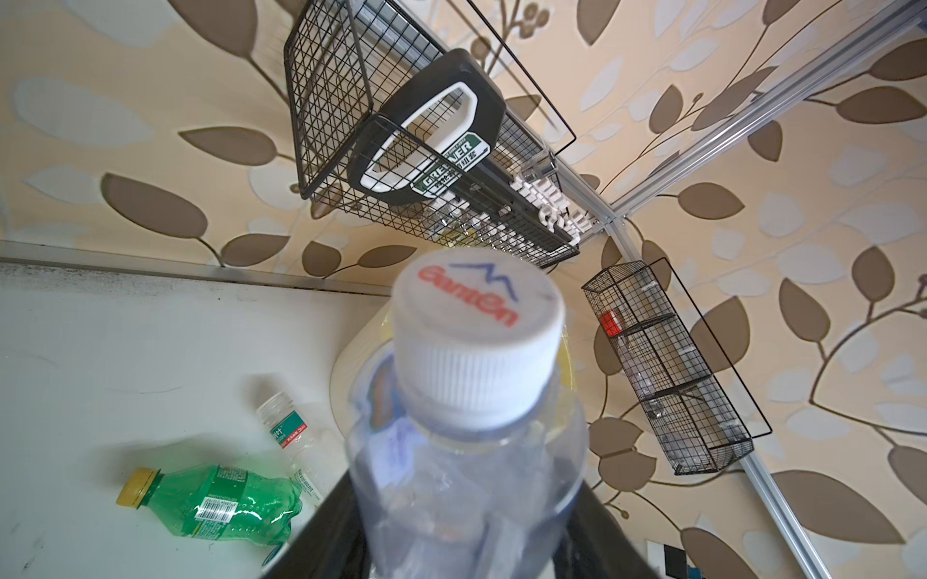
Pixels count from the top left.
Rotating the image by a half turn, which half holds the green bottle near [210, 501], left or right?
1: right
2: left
1
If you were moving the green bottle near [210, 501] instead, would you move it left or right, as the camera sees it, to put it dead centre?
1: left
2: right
2
